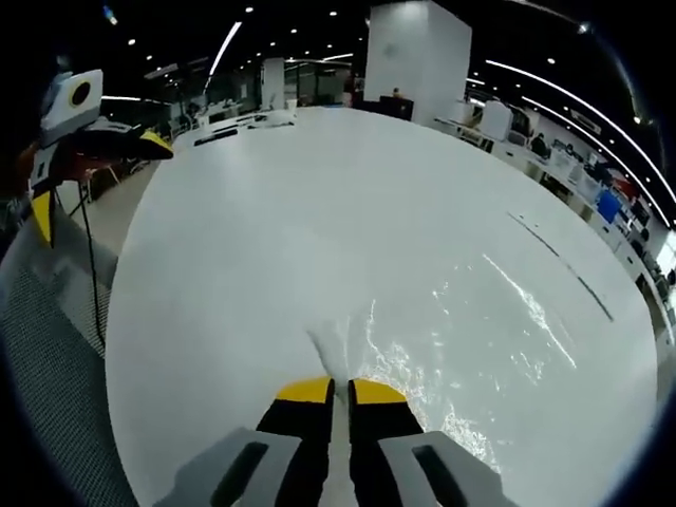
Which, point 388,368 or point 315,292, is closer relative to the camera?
point 388,368

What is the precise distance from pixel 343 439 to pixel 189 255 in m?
0.218

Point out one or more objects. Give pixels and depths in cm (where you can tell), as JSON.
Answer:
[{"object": "clear resealable bag", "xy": [421, 349]}, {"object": "white table", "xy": [317, 212], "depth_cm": 25.4}]

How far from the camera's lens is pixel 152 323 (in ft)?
0.450

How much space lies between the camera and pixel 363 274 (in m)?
0.190

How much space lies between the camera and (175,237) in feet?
0.709

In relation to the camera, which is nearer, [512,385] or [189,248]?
[512,385]

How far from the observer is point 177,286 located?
0.167 metres

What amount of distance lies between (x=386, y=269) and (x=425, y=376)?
0.323 ft

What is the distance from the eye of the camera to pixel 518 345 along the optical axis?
139mm

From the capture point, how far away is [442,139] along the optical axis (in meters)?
0.710

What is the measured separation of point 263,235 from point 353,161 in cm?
27.0

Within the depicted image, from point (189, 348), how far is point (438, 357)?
7.11 inches

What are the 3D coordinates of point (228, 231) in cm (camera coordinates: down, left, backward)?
(-4.3, 12.3, -22.3)

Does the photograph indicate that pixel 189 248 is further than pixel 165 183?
No

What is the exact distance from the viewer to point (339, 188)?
0.992ft

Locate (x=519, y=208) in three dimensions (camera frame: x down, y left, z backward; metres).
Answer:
(-0.129, -0.377, -0.341)

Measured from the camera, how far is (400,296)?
0.573 feet
